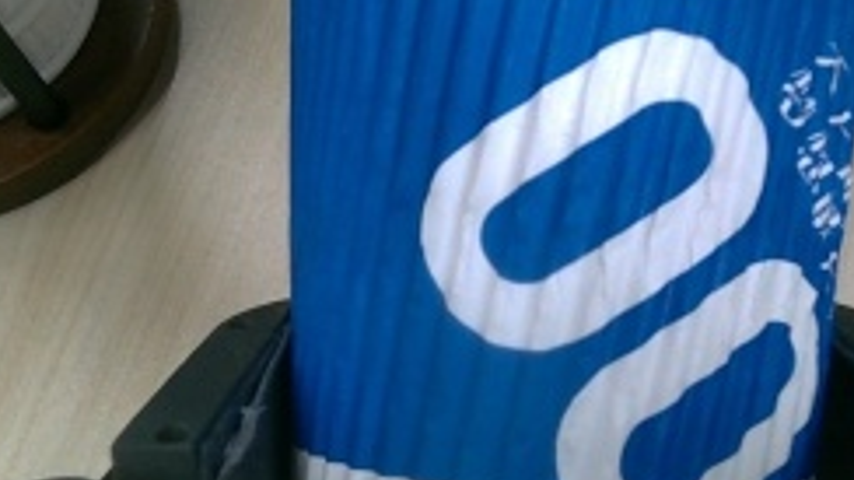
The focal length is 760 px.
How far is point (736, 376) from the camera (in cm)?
6.4
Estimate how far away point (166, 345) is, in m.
0.158
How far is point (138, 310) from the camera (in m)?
0.159
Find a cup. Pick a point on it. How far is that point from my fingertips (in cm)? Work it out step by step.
Where the fingertips would meet: pixel (538, 351), depth ~ 11.4 cm
Cup: pixel (554, 232), depth ~ 6.0 cm
Ahead = object depth - fingertip depth = 6.0 - 11.4 = -5.4 cm
Right of the fingertips ~ -0.3 cm
Down from the fingertips ~ -1.3 cm
Straight-line distance = sqrt(ahead**2 + right**2 + down**2) = sqrt((-5.4)**2 + (-0.3)**2 + (-1.3)**2) = 5.6 cm
